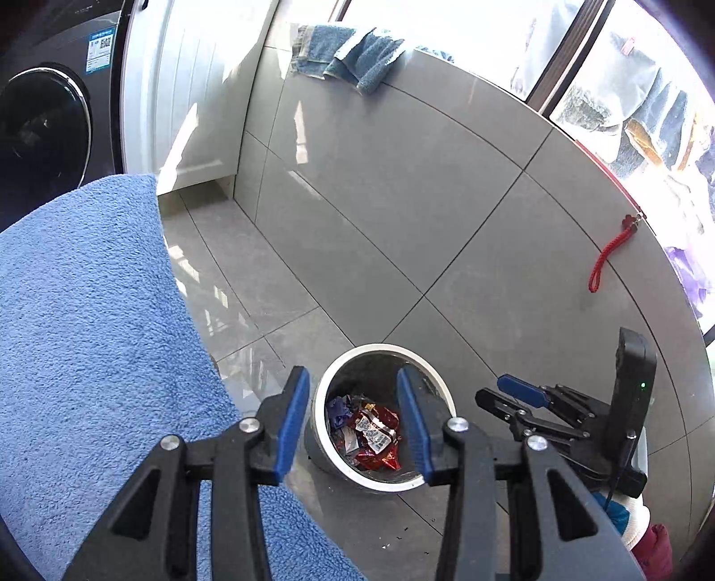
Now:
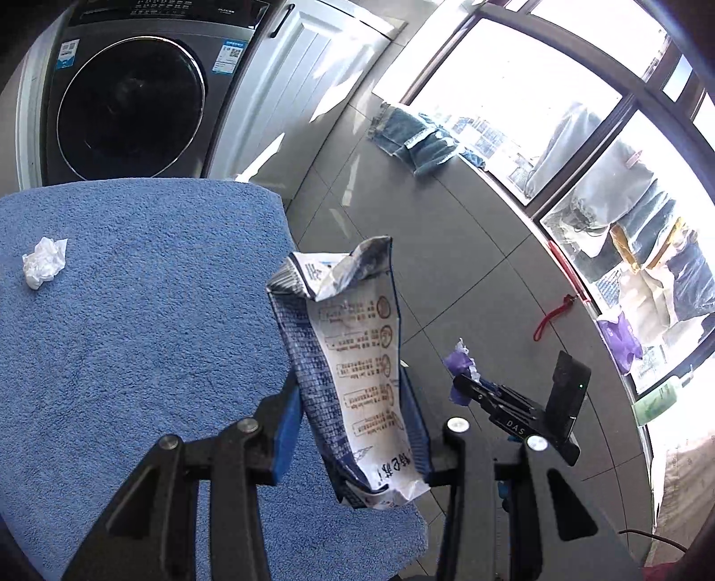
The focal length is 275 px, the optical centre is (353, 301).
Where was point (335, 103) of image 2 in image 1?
[248, 50]
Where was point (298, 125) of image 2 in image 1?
[210, 89]
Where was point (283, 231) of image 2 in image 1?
[135, 229]
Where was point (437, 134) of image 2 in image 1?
[375, 33]
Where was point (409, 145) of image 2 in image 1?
[341, 56]
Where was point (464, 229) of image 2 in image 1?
[450, 141]
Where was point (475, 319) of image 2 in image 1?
[498, 270]
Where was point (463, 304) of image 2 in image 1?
[475, 251]
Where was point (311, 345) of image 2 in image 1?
moved
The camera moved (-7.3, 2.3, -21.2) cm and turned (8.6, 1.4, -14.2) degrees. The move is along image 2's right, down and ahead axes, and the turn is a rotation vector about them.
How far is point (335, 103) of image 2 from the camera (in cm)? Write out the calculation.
Match in image 1: (248, 50)
Lens distortion: too large to triangulate
Estimated depth: about 79.7 cm
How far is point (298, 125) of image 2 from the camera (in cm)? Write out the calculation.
Match in image 1: (210, 89)
Lens distortion: too large to triangulate
Estimated depth: about 81.6 cm
